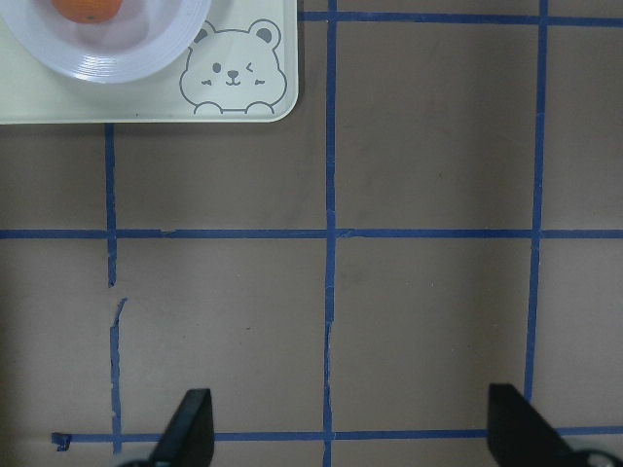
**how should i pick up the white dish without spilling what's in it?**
grip the rim and keep it level

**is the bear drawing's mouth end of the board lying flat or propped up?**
lying flat

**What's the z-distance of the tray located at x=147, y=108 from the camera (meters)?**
0.495 m

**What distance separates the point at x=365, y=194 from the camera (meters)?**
0.514 m

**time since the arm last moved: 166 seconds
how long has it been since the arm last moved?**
166 seconds

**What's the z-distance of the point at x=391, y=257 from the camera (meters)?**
0.520 m

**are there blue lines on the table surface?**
yes, blue lines form a grid across it.

